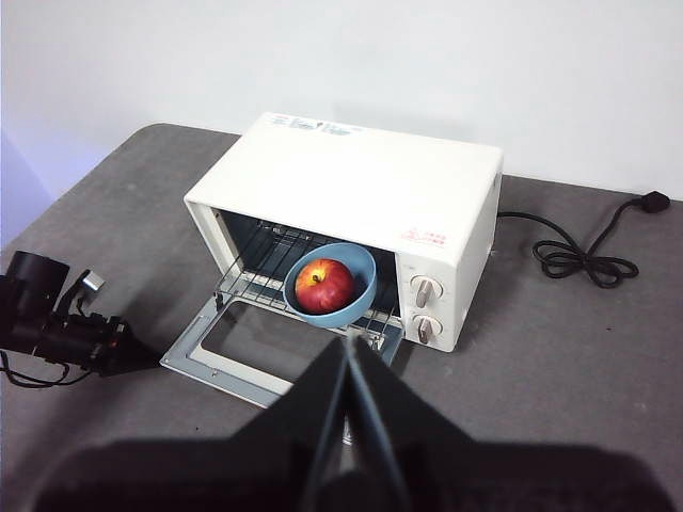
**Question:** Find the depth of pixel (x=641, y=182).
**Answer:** About 0.790 m

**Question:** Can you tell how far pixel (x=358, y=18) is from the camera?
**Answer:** About 0.762 m

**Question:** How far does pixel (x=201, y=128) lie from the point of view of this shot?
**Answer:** About 1.115 m

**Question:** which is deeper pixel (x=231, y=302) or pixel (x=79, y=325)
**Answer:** Pixel (x=231, y=302)

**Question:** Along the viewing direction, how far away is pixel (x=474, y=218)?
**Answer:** About 0.533 m

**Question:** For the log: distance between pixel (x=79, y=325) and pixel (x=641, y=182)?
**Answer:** About 0.854 m

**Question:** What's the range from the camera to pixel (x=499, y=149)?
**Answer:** About 0.610 m

